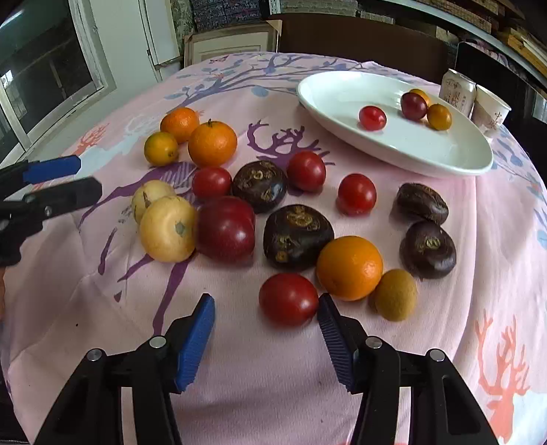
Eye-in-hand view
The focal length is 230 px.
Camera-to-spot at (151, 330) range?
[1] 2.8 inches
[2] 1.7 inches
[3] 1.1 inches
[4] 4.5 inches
[4]
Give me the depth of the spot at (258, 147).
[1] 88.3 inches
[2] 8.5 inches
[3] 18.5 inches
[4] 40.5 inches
[2]
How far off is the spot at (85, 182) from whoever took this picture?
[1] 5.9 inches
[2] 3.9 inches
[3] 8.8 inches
[2]
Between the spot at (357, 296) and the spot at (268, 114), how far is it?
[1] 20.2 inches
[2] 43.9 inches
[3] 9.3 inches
[3]
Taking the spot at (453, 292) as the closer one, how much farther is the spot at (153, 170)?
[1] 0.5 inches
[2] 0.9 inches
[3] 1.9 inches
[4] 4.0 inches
[4]
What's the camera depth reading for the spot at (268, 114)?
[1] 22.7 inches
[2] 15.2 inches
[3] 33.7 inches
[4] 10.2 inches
[4]
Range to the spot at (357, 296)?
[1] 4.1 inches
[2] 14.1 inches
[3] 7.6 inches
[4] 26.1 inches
[1]
